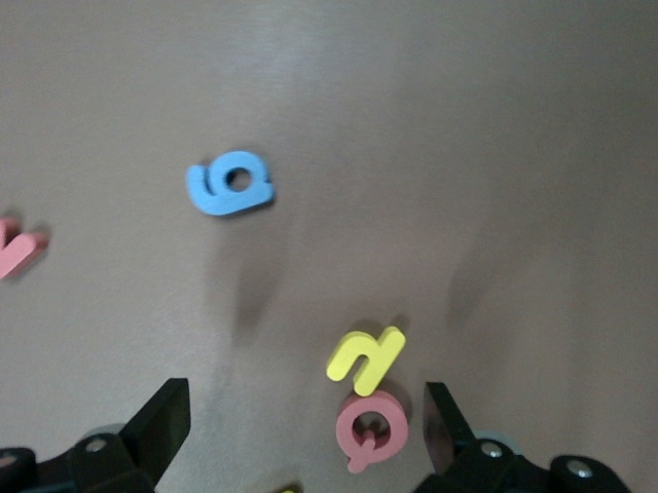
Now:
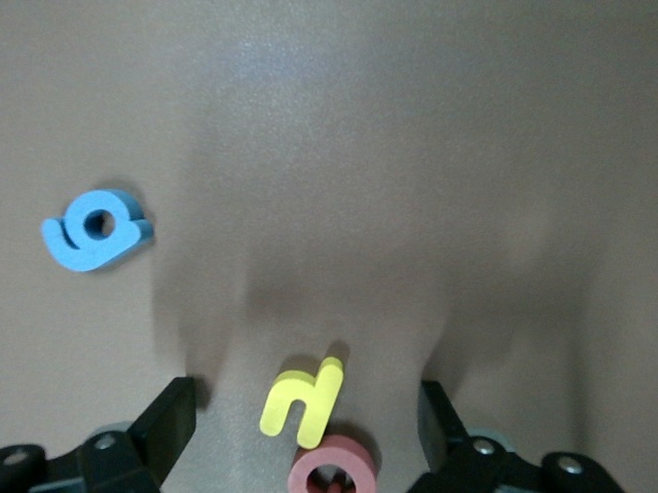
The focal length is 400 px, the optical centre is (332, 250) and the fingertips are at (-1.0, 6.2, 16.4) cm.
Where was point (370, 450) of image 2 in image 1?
[406, 407]
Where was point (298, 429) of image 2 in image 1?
[358, 379]
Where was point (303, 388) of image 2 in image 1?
[370, 346]
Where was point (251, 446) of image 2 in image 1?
[310, 388]
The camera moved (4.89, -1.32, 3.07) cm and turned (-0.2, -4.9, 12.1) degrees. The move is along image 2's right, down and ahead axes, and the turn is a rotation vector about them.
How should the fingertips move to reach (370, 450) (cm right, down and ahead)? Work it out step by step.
Same point in image 1: (406, 407)
Lens distortion: small
Corrected for the turn = (406, 407) rotated by (0.2, 4.9, -12.1) degrees = (474, 386)
Shift in x = 474 − 370 = 104 px
Pixels from centre = 474 − 332 = 142 px
Depth = (focal length × move right − pixels from centre × move ahead) / shift = (400 × 4.89 − 142 × 3.07) / 104 = (1956 − 435.94) / 104 = 1520.06 / 104 = 14.6 cm
Right of the camera = (x − centre x) × depth / focal length = (370 − 332) × 14.6 / 400 = 1.4 cm
Down from the camera = (y − centre y) × depth / focal length = (450 − 250) × 14.6 / 400 = 7.3 cm
From the fingertips = (right, down, depth) − fingertips = (1.4, 7.3, 14.6) − (-1.0, 6.2, 16.4) = (2.4, 1.1, -1.8) cm
Between the fingers? maybe
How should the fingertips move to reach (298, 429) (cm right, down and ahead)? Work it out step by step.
Same point in image 1: (358, 379)
Lens distortion: small
Corrected for the turn = (358, 379) rotated by (0.2, 4.9, -12.1) degrees = (419, 367)
Shift in x = 419 − 298 = 121 px
Pixels from centre = 419 − 332 = 87 px
Depth = (focal length × move right − pixels from centre × move ahead) / shift = (400 × 4.89 − 87 × 3.07) / 121 = (1956 − 267.09) / 121 = 1688.91 / 121 = 14.0 cm
Right of the camera = (x − centre x) × depth / focal length = (298 − 332) × 14.0 / 400 = -1.2 cm
Down from the camera = (y − centre y) × depth / focal length = (429 − 250) × 14.0 / 400 = 6.3 cm
From the fingertips = (right, down, depth) − fingertips = (-1.2, 6.3, 14.0) − (-1.0, 6.2, 16.4) = (-0.2, 0.1, -2.4) cm
Between the fingers? yes
